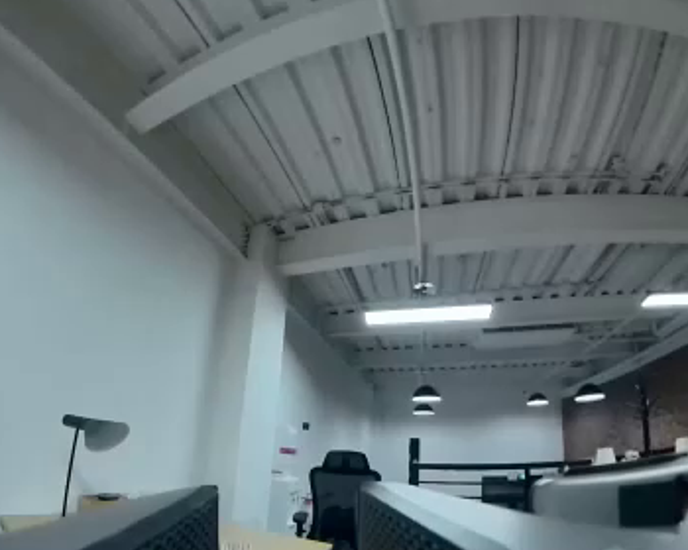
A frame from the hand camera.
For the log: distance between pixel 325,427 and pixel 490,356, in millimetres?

2973 millimetres

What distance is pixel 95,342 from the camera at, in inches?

40.6 inches

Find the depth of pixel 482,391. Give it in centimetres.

500.6 centimetres

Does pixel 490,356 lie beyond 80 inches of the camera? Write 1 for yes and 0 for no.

1

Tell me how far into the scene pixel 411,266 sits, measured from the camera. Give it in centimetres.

315.1 centimetres

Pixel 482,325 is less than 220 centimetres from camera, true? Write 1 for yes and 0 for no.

0

